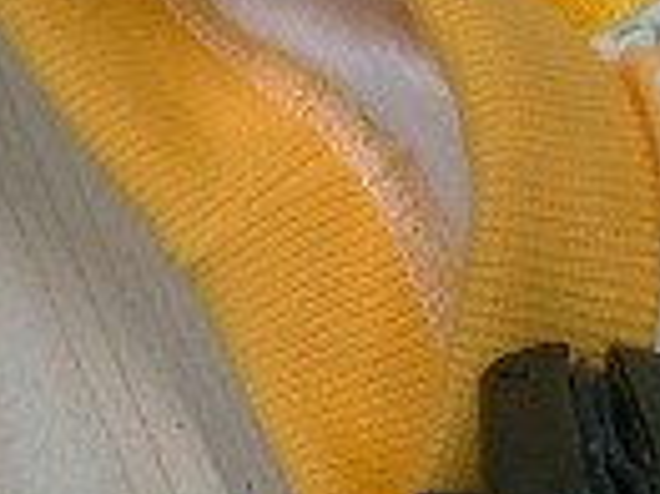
What's the depth of pixel (108, 128) in this frame? Roughly is fine.
118 mm
Give the depth of pixel (360, 138) relative to the camera. Roughly is fine.
105 mm
Is pixel (370, 425) at less than 200 mm from the camera?
yes
What is the depth value of pixel (496, 365)? Roughly is fine.
87 mm
Pixel (642, 239) — depth? Roughly is fine.
91 mm
